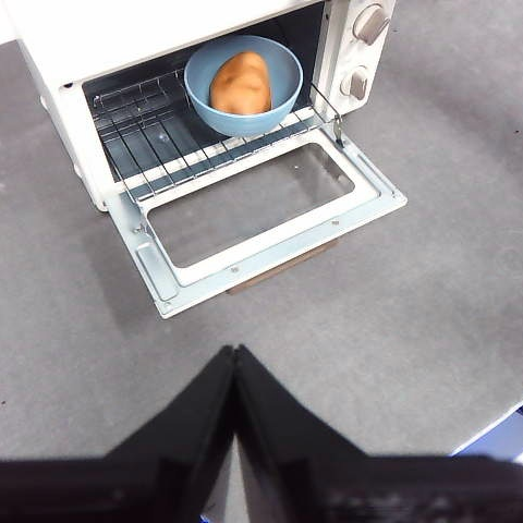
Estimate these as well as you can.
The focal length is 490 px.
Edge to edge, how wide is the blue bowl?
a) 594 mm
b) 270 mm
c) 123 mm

c

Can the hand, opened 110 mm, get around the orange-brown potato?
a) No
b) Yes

b

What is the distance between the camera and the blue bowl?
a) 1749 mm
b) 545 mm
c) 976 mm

b

